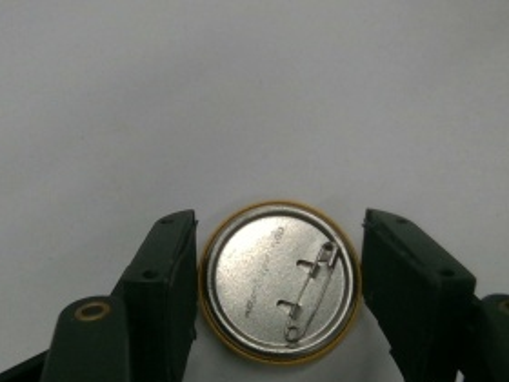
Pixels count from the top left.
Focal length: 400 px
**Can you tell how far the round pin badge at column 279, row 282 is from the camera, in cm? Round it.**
9 cm

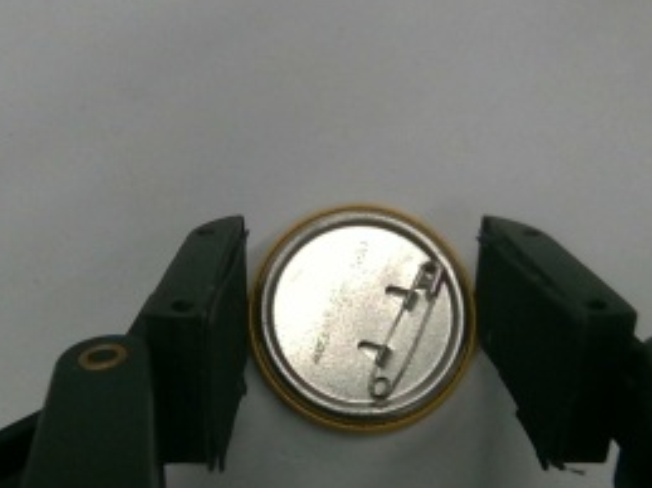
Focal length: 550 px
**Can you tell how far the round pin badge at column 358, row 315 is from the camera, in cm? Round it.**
9 cm

